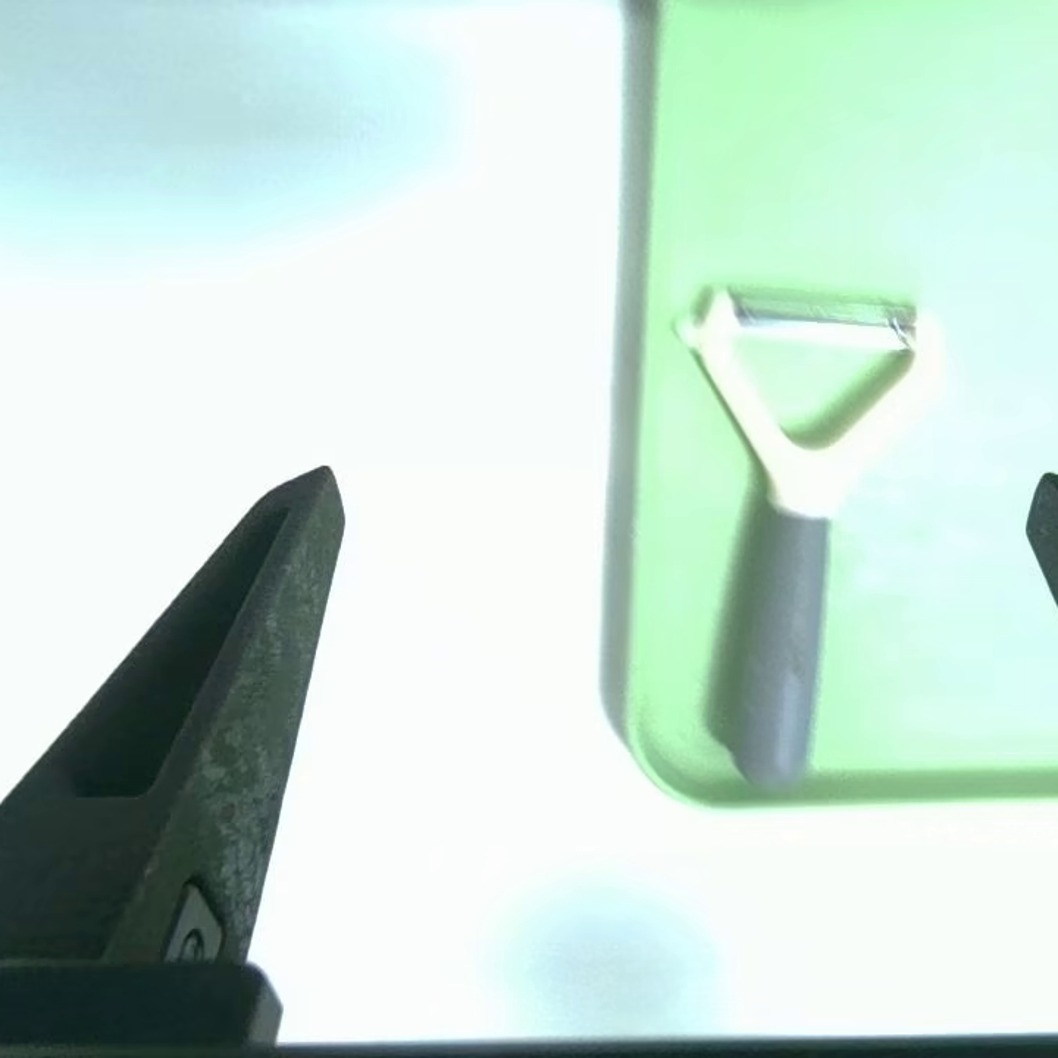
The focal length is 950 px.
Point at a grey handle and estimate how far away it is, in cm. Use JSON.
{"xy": [783, 589], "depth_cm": 26.9}
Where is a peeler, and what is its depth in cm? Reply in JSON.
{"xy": [776, 318], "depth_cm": 26.3}
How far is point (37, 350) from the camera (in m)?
0.252
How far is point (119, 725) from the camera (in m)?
0.080
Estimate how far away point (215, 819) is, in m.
0.080
